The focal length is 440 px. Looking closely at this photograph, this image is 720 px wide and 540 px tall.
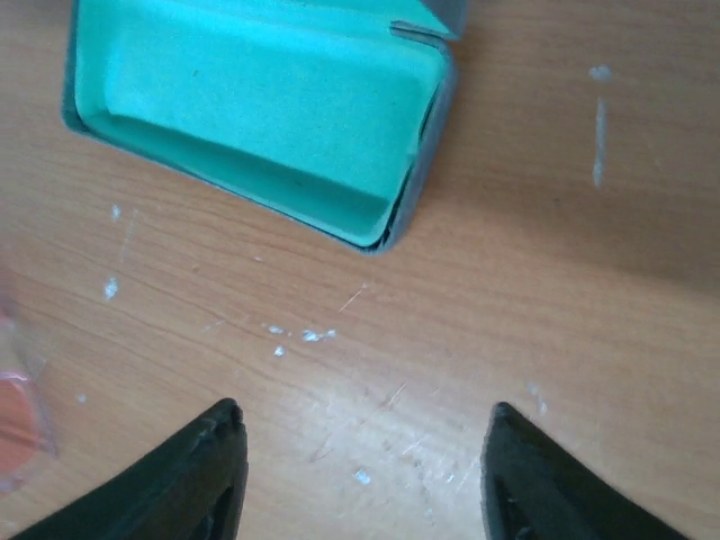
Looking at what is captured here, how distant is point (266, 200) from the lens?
0.153 metres

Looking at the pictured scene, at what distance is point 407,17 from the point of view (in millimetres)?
122

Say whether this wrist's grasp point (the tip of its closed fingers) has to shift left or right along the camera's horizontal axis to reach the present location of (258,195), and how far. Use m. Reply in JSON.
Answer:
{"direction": "left", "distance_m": 0.037}

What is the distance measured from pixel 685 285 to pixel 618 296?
1.7cm

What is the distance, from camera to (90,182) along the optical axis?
21.2 centimetres

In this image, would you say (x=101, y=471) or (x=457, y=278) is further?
(x=101, y=471)

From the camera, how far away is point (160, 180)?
19.4cm

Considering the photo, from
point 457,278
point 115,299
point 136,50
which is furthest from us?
point 115,299

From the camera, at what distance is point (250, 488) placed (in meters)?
0.198

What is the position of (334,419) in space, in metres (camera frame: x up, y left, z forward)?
(-0.060, 0.010, 0.175)

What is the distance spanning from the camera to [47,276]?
23.6 cm

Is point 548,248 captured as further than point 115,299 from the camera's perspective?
No

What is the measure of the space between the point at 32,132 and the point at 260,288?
15.7cm

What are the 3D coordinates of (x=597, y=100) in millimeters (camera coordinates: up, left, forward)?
(48, -68, 124)

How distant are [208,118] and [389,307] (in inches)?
4.15

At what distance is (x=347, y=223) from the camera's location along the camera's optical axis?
14.5 centimetres

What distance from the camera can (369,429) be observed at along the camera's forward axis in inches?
6.66

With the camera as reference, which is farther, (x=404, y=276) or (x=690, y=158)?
(x=404, y=276)

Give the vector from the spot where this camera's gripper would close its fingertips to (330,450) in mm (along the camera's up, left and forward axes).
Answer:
(-41, 13, 82)

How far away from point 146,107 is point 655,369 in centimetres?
21.4

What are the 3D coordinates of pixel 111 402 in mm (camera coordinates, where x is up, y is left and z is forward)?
(-70, 130, 229)

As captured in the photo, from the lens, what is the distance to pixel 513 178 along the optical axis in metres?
0.136

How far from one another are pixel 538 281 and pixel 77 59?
205 mm

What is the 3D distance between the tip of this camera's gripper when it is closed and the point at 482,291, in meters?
0.067

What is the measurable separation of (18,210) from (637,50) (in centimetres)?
29.0

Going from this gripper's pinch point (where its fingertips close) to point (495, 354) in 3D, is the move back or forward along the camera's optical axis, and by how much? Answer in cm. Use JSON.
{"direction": "forward", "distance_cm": 5.0}

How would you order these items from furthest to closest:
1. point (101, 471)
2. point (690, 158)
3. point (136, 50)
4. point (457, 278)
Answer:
point (101, 471)
point (136, 50)
point (457, 278)
point (690, 158)
